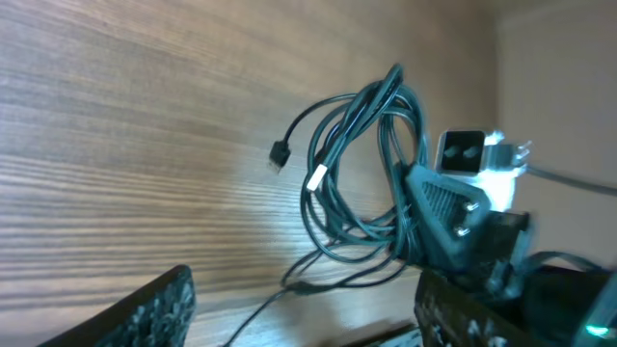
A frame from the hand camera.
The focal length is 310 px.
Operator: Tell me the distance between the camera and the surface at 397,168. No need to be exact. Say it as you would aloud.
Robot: eight inches
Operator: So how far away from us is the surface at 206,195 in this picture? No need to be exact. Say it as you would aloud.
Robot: thirteen inches
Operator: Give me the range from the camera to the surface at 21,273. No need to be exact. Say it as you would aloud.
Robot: nine inches
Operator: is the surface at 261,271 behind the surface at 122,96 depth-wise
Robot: yes
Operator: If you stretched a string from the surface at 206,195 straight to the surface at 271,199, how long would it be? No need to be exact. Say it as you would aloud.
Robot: three inches
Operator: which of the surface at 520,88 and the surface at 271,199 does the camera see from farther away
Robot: the surface at 520,88
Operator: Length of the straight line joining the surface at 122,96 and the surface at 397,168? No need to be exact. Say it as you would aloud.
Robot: ten inches
